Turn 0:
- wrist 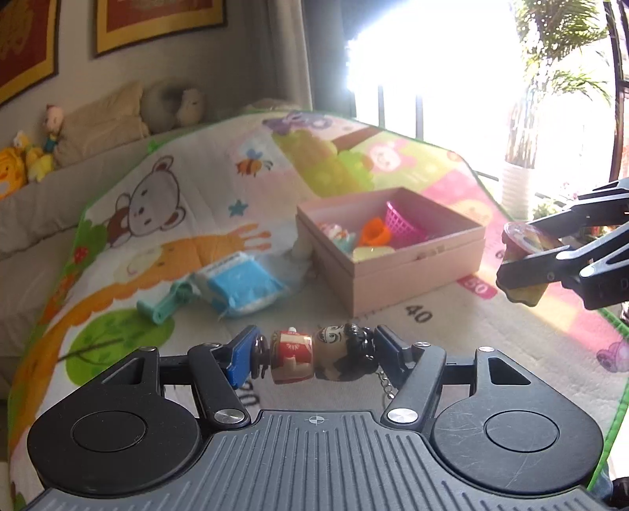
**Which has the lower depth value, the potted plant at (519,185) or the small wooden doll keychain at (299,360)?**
the small wooden doll keychain

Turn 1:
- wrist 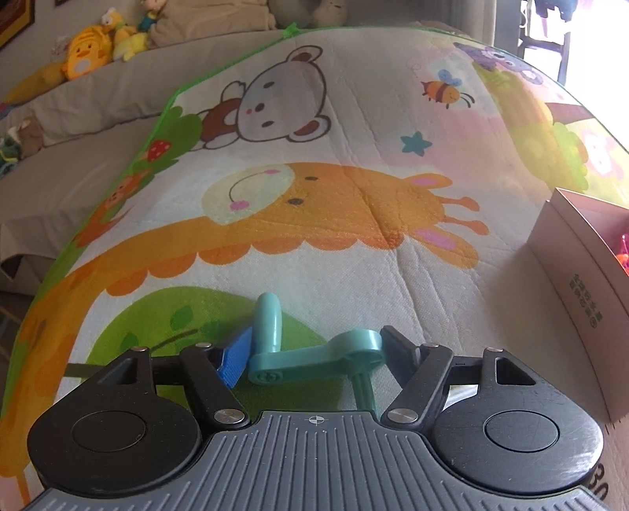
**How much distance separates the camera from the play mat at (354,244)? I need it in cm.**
about 23.2 centimeters

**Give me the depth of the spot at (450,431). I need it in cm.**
about 5.3 centimeters

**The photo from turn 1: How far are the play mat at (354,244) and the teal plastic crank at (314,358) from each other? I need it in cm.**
about 12.6 centimeters

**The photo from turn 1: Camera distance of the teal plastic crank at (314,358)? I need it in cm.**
about 12.3 centimeters

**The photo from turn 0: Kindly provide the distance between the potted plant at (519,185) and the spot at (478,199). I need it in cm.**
about 141.6 centimeters

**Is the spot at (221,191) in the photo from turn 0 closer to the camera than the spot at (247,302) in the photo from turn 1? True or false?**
false

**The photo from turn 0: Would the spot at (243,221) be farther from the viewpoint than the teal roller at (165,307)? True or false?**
true

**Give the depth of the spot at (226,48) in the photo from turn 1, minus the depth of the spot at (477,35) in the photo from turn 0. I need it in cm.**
-60.9 centimeters

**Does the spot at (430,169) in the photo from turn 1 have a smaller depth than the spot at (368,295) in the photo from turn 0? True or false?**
false

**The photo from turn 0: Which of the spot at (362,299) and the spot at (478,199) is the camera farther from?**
the spot at (478,199)

